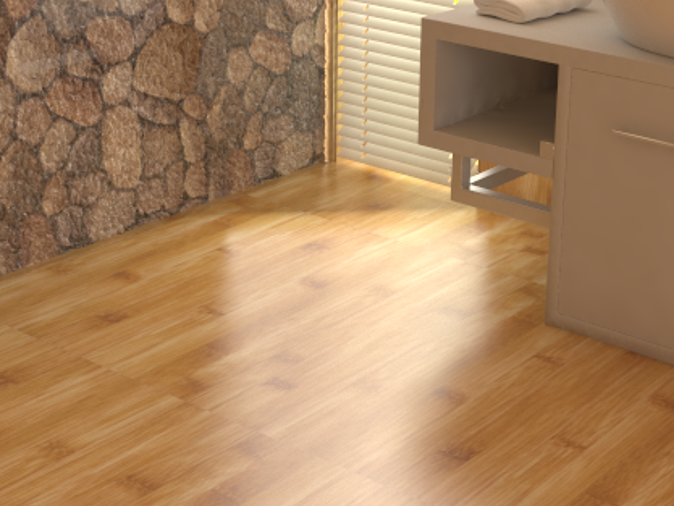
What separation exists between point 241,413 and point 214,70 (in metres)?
1.09

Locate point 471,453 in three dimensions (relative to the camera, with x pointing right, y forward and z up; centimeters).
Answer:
(22, 238, -33)

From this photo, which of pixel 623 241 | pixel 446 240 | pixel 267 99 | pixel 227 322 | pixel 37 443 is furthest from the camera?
pixel 267 99

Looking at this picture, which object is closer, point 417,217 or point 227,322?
point 227,322

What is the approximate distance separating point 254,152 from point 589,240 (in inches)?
42.5

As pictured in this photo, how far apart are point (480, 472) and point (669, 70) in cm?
78

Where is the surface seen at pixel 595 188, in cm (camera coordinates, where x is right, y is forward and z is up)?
(49, 267, 12)

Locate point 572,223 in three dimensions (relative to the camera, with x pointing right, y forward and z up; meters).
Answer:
(0.45, 2.73, 0.05)

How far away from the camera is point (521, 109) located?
304cm

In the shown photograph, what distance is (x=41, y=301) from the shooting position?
295 centimetres

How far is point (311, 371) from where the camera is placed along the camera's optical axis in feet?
8.73

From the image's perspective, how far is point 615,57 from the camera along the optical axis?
2.56 meters

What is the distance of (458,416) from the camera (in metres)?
2.50

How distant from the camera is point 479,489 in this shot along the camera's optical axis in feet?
7.47

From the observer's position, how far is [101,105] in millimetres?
3112

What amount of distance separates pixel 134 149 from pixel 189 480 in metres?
1.10

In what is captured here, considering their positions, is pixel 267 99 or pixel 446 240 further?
pixel 267 99

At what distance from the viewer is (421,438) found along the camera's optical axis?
7.96 feet

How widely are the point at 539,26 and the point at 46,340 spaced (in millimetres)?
1112

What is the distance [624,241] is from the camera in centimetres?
266

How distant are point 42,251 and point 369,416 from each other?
37.0 inches

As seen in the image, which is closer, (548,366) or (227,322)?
(548,366)

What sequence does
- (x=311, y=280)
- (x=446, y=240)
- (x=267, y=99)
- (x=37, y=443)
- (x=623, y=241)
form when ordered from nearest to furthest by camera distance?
(x=37, y=443)
(x=623, y=241)
(x=311, y=280)
(x=446, y=240)
(x=267, y=99)
